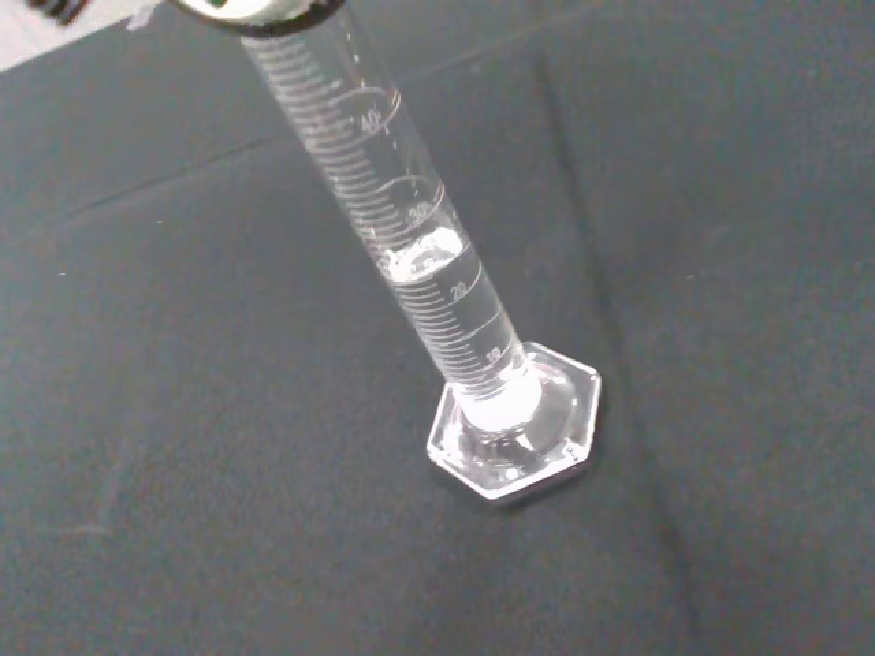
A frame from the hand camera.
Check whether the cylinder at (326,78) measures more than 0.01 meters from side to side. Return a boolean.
true
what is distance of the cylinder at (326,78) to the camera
183 millimeters
